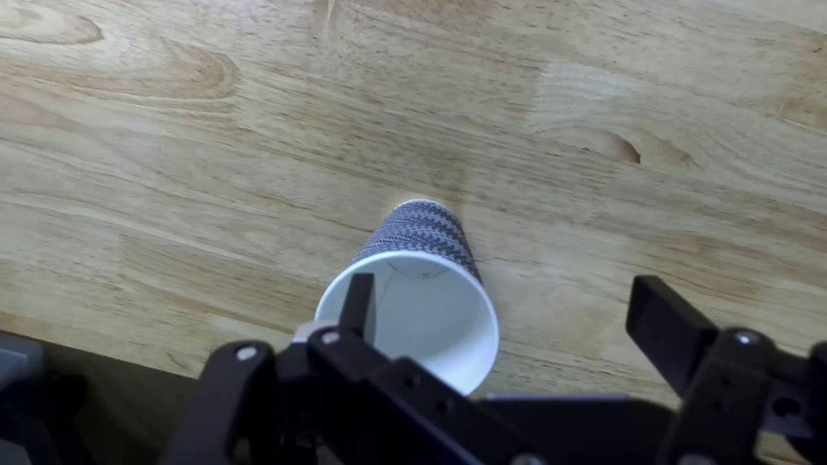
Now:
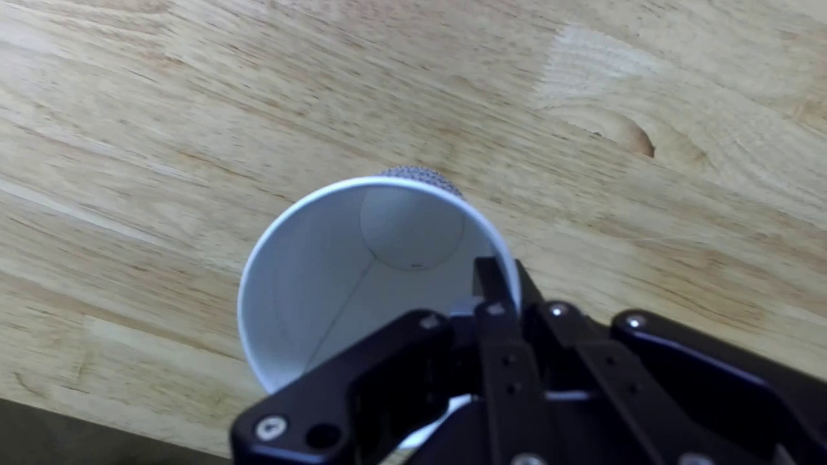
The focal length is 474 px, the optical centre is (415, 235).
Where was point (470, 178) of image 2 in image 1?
[479, 194]
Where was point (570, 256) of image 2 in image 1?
[570, 250]
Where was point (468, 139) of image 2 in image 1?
[474, 164]
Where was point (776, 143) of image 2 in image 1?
[759, 139]
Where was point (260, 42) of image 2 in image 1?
[303, 108]
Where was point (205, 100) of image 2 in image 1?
[270, 155]
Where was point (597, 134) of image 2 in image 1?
[585, 149]
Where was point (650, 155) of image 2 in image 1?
[636, 161]
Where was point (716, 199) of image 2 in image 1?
[702, 194]
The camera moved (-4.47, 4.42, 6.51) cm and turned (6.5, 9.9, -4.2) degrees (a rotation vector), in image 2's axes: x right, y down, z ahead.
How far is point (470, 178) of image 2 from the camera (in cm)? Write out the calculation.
Same point in image 1: (479, 194)
Lens distortion: small
Corrected for the turn = (479, 194) rotated by (-6.5, -9.9, 4.2) degrees = (397, 250)
Parallax in x = 397 − 470 = -73 px
Pixels from centre = 397 − 415 = -18 px
Depth = (focal length × move right − pixels from centre × move ahead) ÷ parallax = (474 × (-4.47) − (-18) × 6.51) ÷ (-73) = (-2118.78 − (-117.18)) ÷ (-73) = -2001.6 ÷ (-73) = 27.4 cm
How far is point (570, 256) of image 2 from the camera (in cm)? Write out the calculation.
Same point in image 1: (570, 250)
Lens distortion: small
Corrected for the turn = (570, 250) rotated by (-6.5, -9.9, 4.2) degrees = (481, 311)
Parallax in x = 481 − 570 = -89 px
Pixels from centre = 481 − 415 = 66 px
Depth = (focal length × move right − pixels from centre × move ahead) ÷ parallax = (474 × (-4.47) − 66 × 6.51) ÷ (-89) = (-2118.78 − 429.66) ÷ (-89) = -2548.44 ÷ (-89) = 28.6 cm
